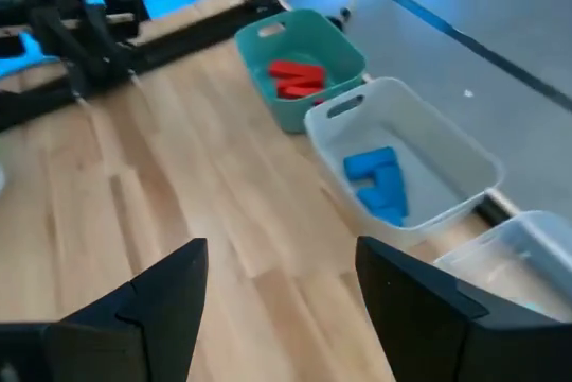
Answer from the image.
<question>How far forward along the tool axis does the blue block at (360, 163) sit relative to the gripper's fingertips?</question>
<answer>0.328 m</answer>
<question>how far left-right is the blue block at (360, 163) relative to the hand</question>
<answer>0.126 m to the right</answer>
